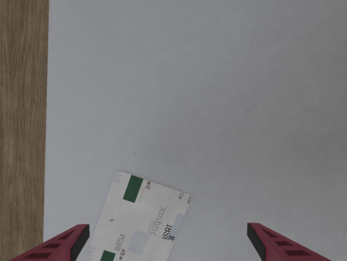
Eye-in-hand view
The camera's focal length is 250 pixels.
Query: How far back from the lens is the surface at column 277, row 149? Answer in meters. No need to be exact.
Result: The depth is 0.17 m.
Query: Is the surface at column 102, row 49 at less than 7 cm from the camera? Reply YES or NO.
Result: NO.
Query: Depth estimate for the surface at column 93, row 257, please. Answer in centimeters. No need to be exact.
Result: It's about 18 cm away.
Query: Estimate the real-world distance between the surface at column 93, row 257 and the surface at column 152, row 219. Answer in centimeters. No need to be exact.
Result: Estimated: 5 cm.
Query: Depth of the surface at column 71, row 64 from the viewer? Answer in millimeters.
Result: 160 mm.
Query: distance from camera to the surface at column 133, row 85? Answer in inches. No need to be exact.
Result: The camera is 6 in from the surface at column 133, row 85.
